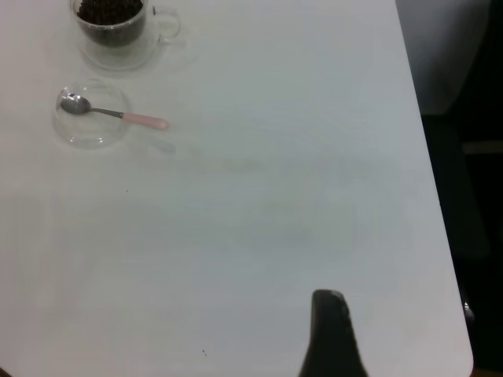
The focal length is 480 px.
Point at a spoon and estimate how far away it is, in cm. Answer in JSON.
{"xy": [74, 104], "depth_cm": 55.5}
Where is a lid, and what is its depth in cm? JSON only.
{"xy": [91, 129], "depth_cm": 54.2}
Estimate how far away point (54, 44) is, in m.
0.60
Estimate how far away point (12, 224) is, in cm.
48.5
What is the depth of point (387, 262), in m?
0.49
